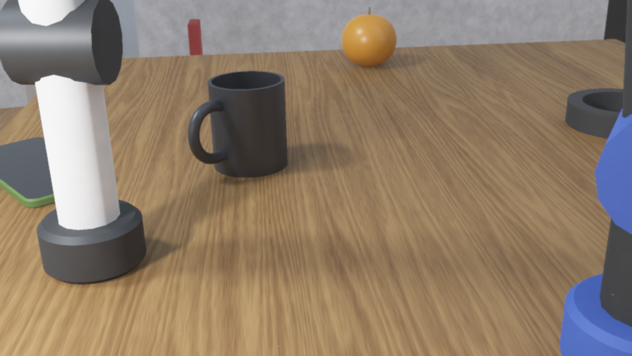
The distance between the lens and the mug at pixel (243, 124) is 63.0 centimetres.
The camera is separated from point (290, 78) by 96.6 centimetres.
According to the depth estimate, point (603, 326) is 36.4 centimetres from the camera.
